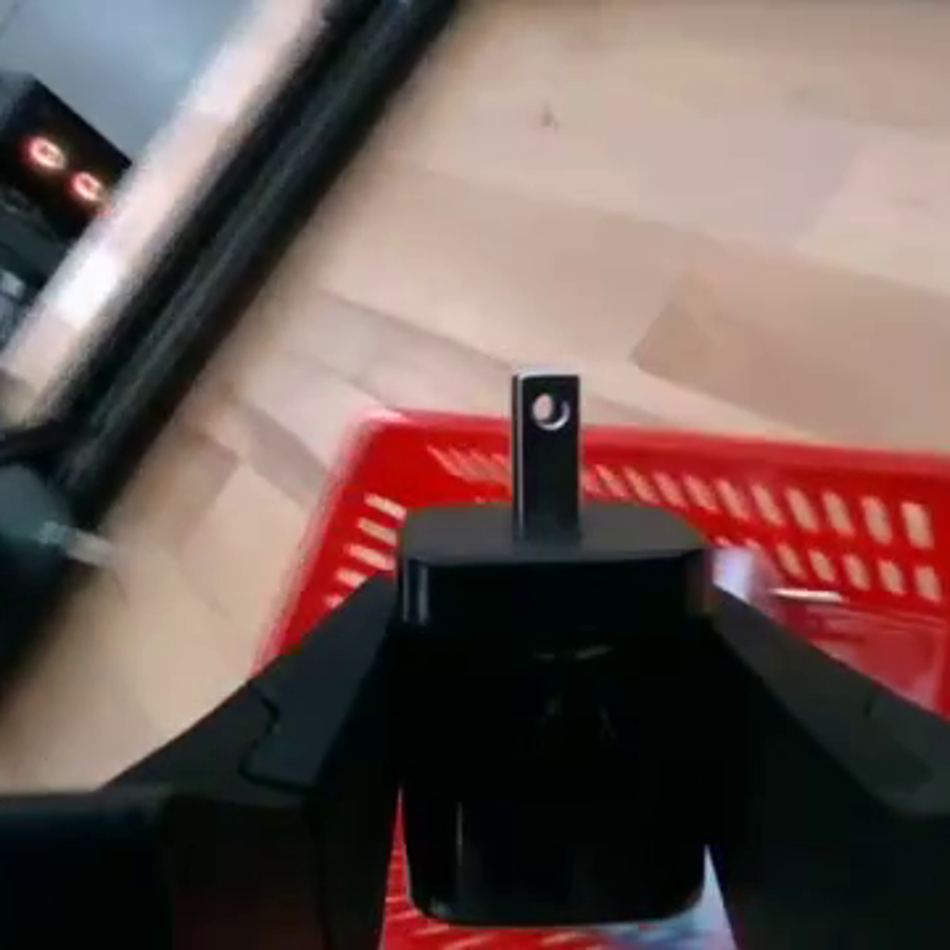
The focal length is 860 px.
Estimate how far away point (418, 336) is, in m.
0.31
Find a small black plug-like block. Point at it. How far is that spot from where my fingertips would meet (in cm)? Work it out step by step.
Where the fingertips would meet: at (549, 616), depth ~ 10.9 cm
Small black plug-like block: at (550, 671), depth ~ 8.4 cm
Forward = object depth - fingertip depth = 8.4 - 10.9 = -2.5 cm
Right of the fingertips ~ -0.2 cm
Down from the fingertips ~ 0.1 cm
Straight-line distance = sqrt(forward**2 + right**2 + down**2) = sqrt((-2.5)**2 + (-0.2)**2 + 0.1**2) = 2.5 cm
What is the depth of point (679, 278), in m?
0.26
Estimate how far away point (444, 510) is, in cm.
10.5
